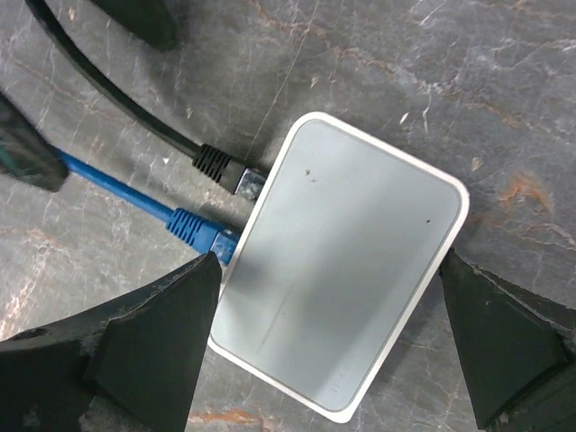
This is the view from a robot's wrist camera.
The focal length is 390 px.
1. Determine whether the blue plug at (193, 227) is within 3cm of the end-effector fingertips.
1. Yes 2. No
2
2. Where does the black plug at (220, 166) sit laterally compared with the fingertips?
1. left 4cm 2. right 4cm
1
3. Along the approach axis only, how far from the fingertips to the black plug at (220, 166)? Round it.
3cm
